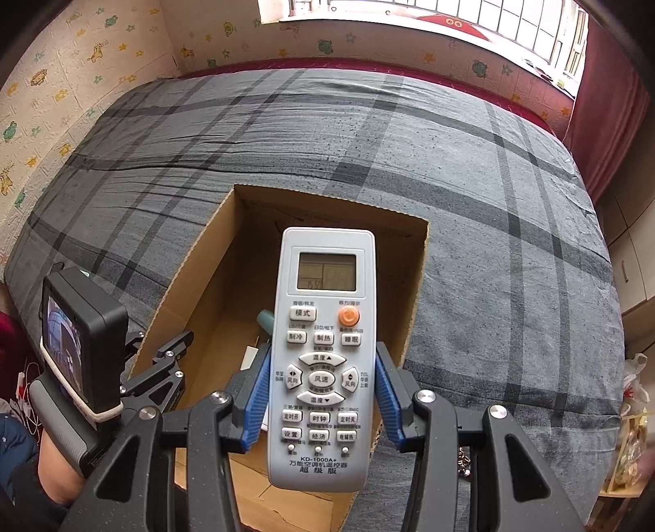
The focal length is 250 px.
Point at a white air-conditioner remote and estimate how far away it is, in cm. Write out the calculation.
Pixel: (324, 333)
Edge pixels: (271, 357), (374, 362)
Apparent span = sqrt((374 - 271)^2 + (362 - 357)^2) = 103 px
True span: about 4.5 cm
Depth = focal length * true span / apparent span = 250 * 4.5 / 103 = 10.9 cm
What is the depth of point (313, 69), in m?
0.62
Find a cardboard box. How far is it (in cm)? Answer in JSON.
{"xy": [226, 279], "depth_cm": 29.2}
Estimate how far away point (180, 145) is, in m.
0.50
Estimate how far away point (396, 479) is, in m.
0.21
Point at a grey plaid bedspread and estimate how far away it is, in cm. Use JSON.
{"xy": [517, 325], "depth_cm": 27.1}
